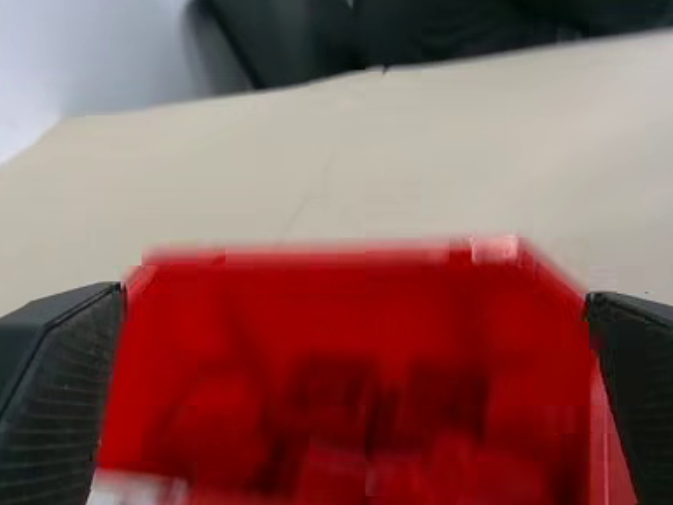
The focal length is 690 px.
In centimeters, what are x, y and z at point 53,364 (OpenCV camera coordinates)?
(-3.0, 1.2, 7.2)

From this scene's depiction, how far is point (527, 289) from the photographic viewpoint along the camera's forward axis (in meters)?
0.220

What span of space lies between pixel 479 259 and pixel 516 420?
0.177ft

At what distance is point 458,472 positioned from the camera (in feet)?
0.690

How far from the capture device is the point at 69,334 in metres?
0.078

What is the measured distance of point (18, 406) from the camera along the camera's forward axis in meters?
0.063

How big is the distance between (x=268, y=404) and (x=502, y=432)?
86mm

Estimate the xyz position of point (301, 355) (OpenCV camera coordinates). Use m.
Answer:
(-0.013, 0.039, 0.258)

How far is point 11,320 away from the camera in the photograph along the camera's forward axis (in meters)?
0.077

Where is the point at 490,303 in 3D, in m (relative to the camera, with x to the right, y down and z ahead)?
(0.050, 0.017, 0.228)

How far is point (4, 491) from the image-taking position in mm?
61

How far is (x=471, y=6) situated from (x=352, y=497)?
2.589ft

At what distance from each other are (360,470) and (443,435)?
0.030 metres

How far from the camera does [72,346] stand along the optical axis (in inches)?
3.07

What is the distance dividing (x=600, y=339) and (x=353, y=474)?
136mm

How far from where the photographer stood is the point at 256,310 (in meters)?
0.256

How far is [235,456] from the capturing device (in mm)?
240

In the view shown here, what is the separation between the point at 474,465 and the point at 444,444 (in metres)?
0.014
